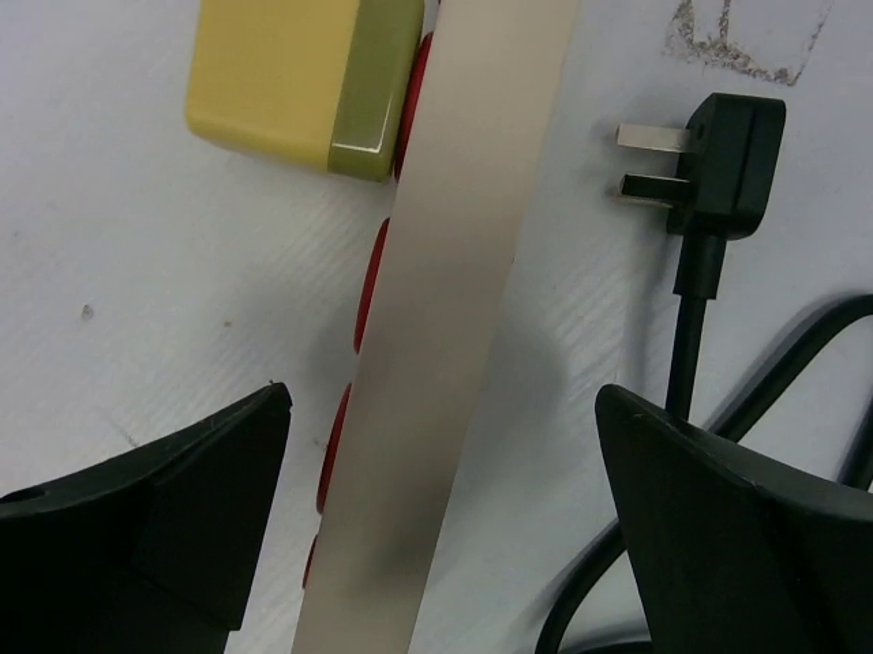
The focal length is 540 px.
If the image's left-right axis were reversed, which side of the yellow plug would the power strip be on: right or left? left
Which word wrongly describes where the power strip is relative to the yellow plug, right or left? left
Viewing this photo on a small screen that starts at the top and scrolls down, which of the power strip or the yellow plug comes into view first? the yellow plug
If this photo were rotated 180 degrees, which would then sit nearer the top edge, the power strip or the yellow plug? the power strip
